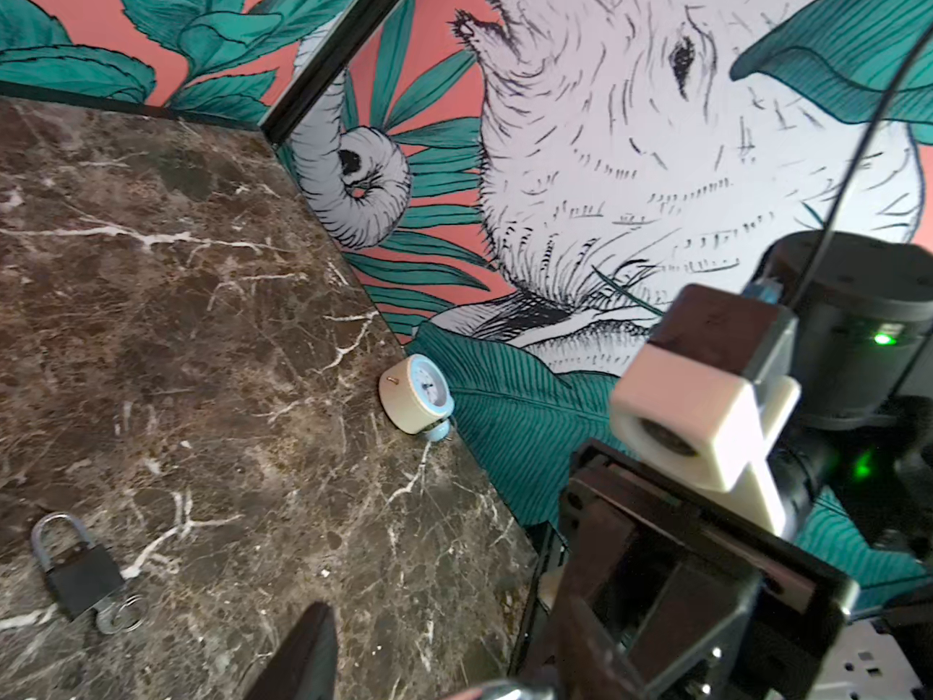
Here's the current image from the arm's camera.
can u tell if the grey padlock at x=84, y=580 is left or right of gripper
Left.

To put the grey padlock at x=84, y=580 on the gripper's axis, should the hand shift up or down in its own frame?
Down.

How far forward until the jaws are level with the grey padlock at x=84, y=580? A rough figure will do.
6 inches.

